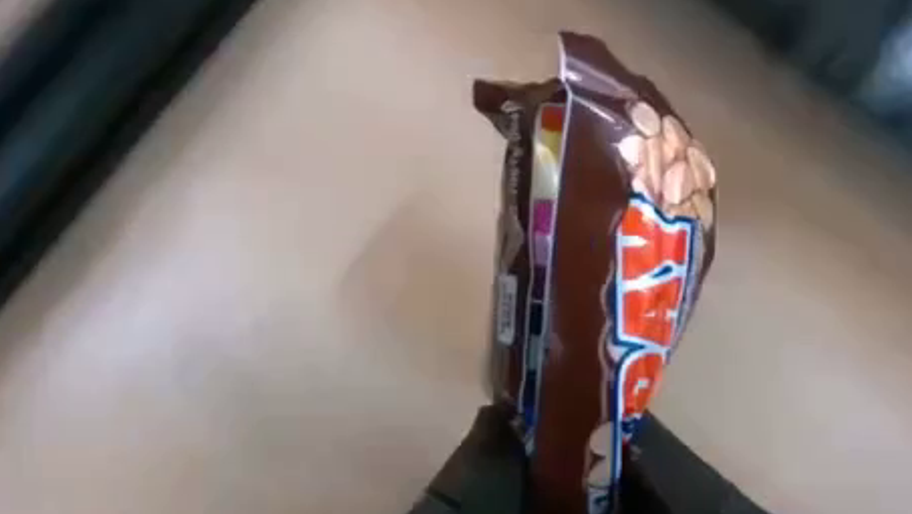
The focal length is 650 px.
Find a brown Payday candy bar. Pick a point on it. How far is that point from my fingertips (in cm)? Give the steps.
Where the fingertips would meet: pixel (557, 444), depth ≈ 11.0 cm
Brown Payday candy bar: pixel (606, 216), depth ≈ 7.4 cm
Ahead = object depth - fingertip depth = 7.4 - 11.0 = -3.6 cm
Right of the fingertips ≈ 0.2 cm
Down from the fingertips ≈ -3.2 cm
Straight-line distance = sqrt(ahead^2 + right^2 + down^2) = sqrt((-3.6)^2 + 0.2^2 + (-3.2)^2) = 4.8 cm
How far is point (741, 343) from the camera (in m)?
0.14
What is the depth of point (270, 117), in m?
0.13
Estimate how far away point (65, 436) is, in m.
0.13
